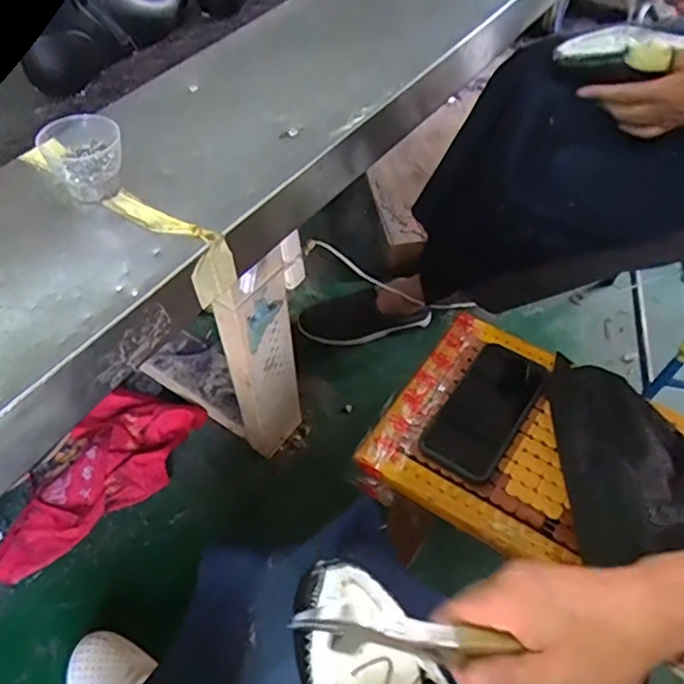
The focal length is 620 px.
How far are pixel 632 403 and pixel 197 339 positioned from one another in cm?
81.1

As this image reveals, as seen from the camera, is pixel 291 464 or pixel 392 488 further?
pixel 291 464

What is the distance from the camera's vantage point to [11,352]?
432 mm

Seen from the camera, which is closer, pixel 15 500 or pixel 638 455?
pixel 638 455

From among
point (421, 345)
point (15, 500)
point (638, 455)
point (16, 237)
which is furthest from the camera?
point (421, 345)

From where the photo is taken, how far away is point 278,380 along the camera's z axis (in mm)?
1001

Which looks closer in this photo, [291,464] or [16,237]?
[16,237]

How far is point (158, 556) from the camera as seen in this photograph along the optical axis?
105.1 cm

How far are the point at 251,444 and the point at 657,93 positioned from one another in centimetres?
82.0

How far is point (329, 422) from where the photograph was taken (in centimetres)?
122.2

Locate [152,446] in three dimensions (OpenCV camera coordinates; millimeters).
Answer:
(-341, 187, 1114)

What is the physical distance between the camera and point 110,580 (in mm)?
1027

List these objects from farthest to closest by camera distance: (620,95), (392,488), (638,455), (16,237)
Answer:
(620,95) > (392,488) > (638,455) > (16,237)

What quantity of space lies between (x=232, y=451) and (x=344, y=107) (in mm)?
739

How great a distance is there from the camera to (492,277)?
1.059 meters

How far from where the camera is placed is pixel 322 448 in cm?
120.0

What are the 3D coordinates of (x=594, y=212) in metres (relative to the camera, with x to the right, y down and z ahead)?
(0.342, -0.175, 0.840)

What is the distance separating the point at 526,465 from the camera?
25.07 inches

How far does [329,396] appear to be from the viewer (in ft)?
4.047

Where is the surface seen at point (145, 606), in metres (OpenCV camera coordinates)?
(-0.315, 0.425, 0.993)

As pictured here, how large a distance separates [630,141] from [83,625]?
1.086 metres

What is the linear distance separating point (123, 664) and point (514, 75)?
0.962 meters

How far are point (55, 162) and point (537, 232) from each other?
65.0 cm
